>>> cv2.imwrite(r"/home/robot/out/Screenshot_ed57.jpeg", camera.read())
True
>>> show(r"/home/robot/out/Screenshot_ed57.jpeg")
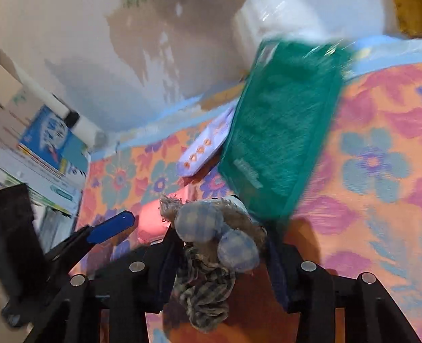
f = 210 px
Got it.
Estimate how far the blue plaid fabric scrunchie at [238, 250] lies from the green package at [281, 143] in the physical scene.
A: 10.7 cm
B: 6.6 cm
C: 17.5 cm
B: 6.6 cm
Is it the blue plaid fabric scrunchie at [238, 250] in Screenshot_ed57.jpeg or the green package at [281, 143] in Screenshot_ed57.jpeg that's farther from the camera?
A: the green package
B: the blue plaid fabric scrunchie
A: the green package
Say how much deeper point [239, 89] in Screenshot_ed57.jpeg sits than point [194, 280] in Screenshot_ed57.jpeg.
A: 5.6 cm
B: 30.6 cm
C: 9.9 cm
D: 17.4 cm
D: 17.4 cm
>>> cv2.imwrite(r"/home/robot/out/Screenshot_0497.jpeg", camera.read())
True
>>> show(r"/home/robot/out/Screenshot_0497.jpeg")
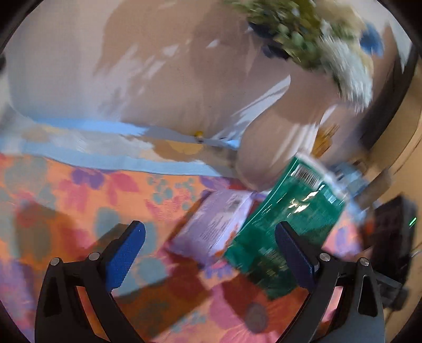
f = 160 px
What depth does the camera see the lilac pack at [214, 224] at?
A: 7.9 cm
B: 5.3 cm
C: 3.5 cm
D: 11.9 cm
D: 11.9 cm
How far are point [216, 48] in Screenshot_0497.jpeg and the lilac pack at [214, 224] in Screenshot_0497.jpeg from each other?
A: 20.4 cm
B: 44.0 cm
A: 20.4 cm
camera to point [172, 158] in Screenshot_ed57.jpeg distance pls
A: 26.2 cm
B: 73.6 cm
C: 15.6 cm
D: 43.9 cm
A: 26.2 cm
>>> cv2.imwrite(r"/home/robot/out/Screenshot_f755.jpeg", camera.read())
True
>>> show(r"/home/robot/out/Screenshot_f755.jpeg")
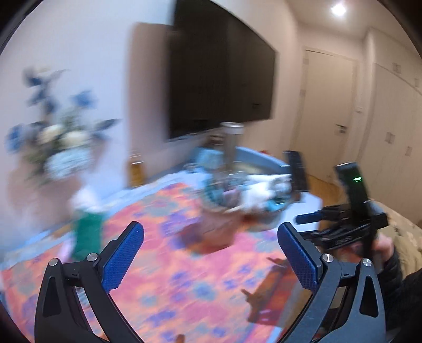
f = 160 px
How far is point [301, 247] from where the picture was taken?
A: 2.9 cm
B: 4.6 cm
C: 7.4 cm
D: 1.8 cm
C: 7.4 cm
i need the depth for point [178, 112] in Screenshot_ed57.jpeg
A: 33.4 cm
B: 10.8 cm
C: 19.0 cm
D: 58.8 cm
A: 33.4 cm
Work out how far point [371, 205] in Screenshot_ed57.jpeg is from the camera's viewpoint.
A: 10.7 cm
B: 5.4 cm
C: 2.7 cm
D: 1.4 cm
A: 10.7 cm
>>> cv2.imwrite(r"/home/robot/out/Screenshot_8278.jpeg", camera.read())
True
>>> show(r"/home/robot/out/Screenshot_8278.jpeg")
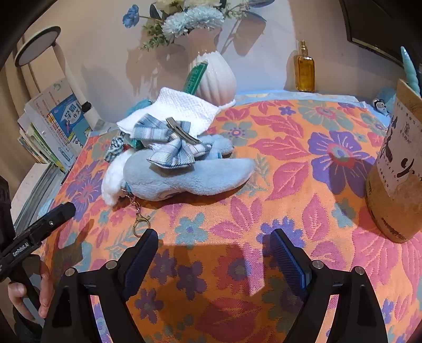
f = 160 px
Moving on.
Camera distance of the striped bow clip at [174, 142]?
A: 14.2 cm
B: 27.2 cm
A: 14.2 cm
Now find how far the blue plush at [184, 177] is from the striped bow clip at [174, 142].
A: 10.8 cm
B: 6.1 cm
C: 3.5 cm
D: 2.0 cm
C: 3.5 cm
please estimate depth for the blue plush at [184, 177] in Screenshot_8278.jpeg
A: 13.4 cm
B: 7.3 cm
A: 13.4 cm
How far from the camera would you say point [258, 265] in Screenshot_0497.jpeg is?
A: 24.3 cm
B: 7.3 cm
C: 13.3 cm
C: 13.3 cm
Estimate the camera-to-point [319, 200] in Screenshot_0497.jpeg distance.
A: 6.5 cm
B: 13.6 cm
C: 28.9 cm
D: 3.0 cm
B: 13.6 cm
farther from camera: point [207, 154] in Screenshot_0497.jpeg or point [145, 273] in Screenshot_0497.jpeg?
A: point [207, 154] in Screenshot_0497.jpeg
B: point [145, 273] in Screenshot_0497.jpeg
A: point [207, 154] in Screenshot_0497.jpeg
